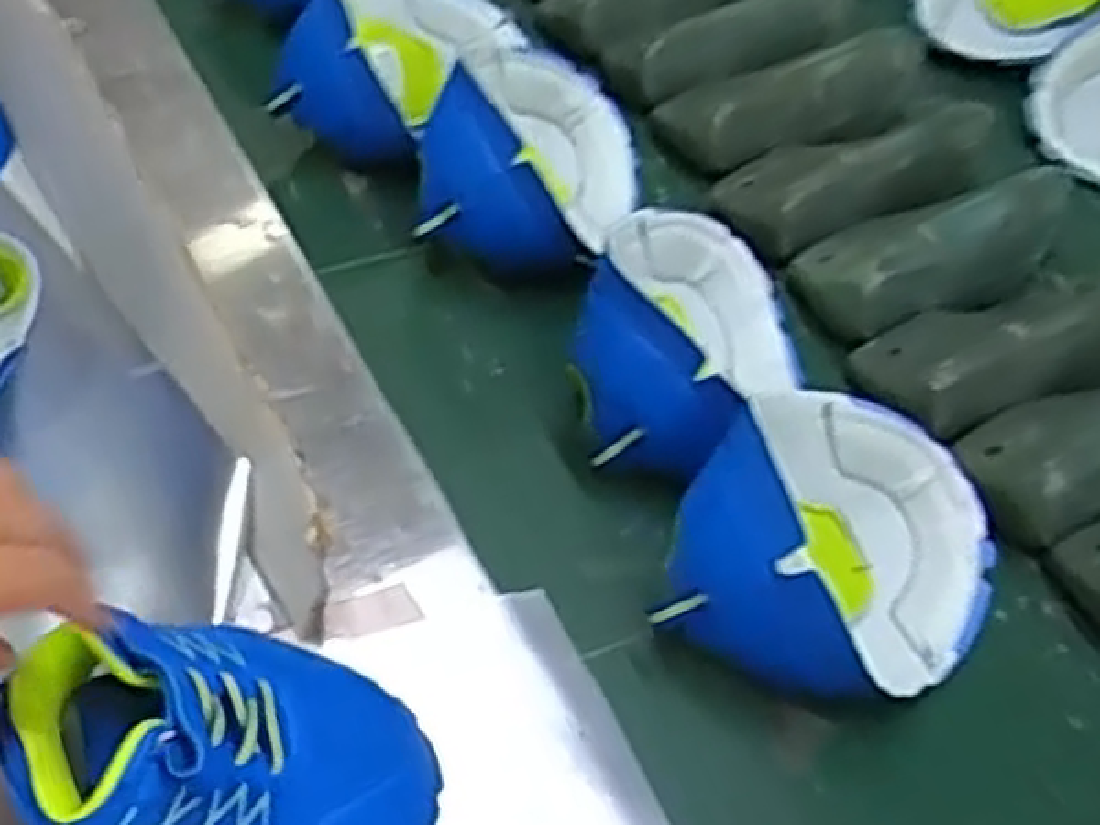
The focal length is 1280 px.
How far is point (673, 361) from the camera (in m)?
0.668
